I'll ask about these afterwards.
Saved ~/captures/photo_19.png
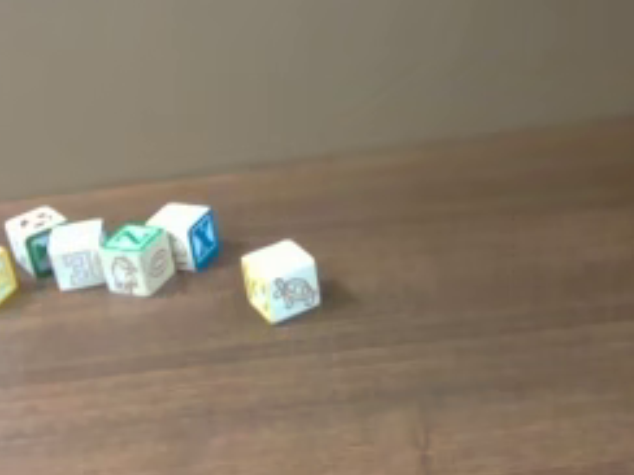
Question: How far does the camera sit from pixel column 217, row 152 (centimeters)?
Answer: ~63.3cm

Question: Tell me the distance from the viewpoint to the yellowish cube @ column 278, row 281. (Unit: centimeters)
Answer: ~44.9cm

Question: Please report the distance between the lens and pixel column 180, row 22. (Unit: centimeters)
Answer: ~58.3cm

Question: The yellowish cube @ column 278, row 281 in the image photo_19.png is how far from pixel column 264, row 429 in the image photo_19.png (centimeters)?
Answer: ~9.0cm

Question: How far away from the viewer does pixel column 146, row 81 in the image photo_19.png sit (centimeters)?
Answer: ~60.2cm

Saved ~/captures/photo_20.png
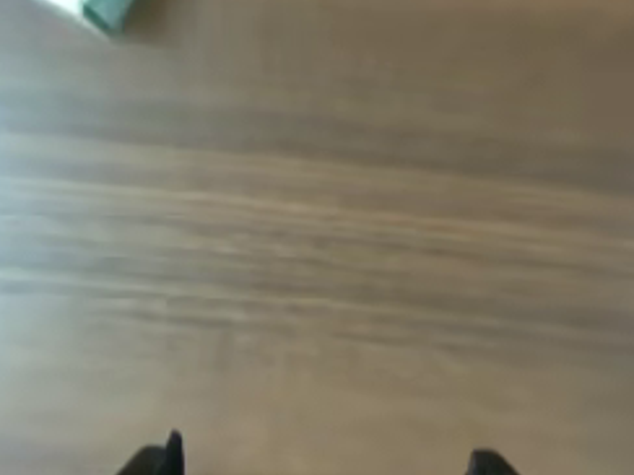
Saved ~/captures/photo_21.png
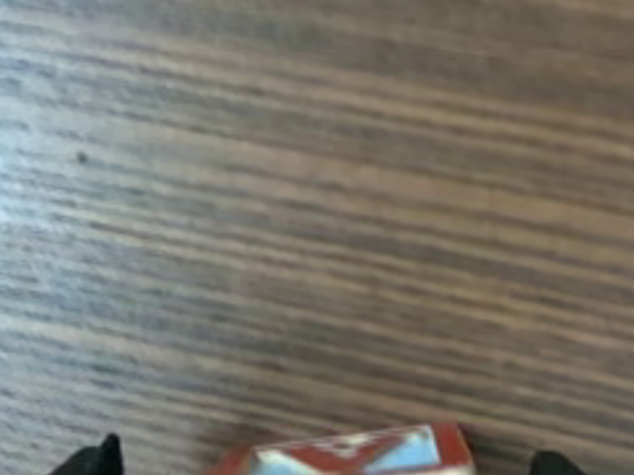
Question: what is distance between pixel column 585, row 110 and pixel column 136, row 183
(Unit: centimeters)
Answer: ~6.3cm

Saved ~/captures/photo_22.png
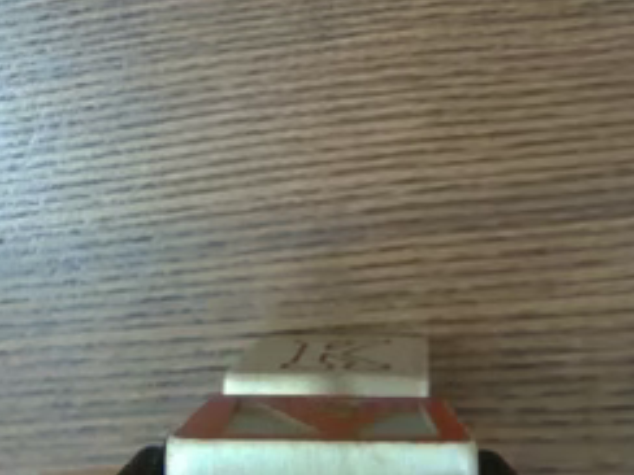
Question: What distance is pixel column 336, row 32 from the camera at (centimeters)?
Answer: ~14.8cm

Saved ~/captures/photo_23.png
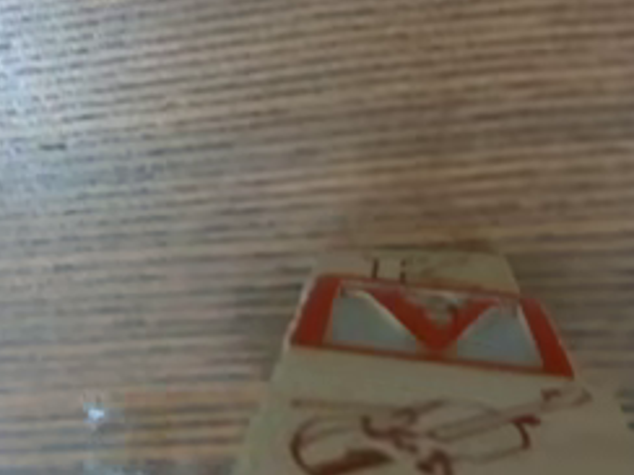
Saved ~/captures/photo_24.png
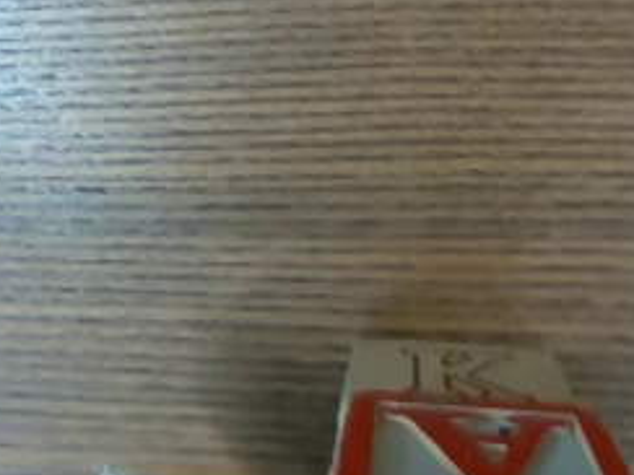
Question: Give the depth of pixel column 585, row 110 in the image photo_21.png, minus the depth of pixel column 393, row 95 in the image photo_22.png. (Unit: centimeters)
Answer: -3.5cm

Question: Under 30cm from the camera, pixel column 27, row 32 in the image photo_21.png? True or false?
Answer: true

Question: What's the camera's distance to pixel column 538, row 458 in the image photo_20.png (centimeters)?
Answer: ~25.0cm

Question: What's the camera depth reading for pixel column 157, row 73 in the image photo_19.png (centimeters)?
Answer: ~60.0cm

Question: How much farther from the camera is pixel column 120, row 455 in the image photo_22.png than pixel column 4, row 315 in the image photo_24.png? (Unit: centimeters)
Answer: 2.2cm

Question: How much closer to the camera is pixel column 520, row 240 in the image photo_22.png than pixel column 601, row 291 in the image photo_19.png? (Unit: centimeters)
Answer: 29.8cm

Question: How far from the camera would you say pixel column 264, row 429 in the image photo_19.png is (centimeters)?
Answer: ~38.5cm

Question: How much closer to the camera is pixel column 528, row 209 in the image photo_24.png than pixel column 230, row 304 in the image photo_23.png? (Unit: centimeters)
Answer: 2.2cm

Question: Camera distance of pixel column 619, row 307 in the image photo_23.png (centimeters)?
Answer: ~14.0cm

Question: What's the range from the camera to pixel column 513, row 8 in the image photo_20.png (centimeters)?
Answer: ~25.4cm

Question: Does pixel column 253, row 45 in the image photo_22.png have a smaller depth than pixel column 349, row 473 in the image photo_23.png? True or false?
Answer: false

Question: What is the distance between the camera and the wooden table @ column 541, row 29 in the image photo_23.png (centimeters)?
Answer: ~13.2cm

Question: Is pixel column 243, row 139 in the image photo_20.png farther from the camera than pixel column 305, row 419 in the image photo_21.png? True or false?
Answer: true

